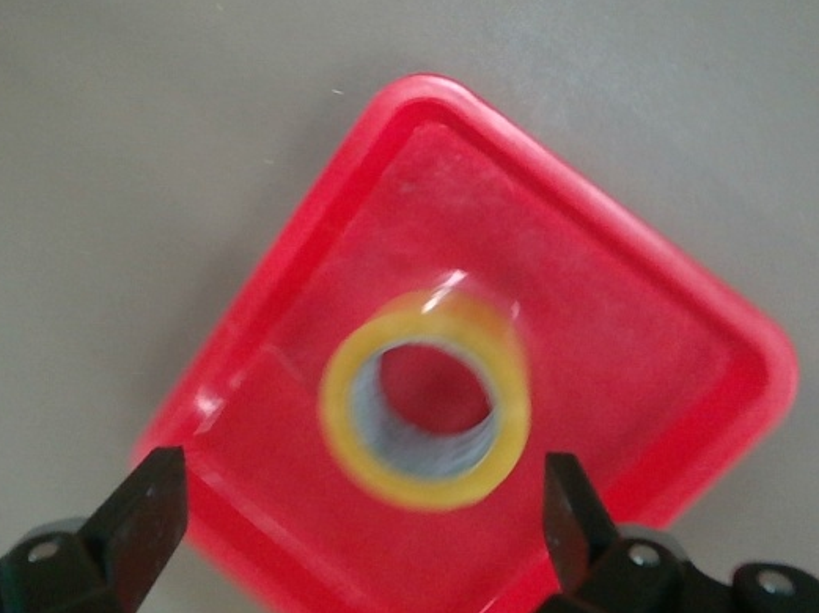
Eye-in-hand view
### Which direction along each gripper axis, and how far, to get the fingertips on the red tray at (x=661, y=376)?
Right by 0.153 metres / down by 0.035 metres / forward by 0.172 metres.

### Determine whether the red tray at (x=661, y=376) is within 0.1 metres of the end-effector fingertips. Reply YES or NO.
NO.

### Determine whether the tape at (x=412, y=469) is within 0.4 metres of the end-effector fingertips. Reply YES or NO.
YES.

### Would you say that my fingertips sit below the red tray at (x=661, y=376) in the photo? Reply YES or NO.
YES.

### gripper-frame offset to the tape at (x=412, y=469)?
Right by 0.013 metres / down by 0.085 metres / forward by 0.164 metres.

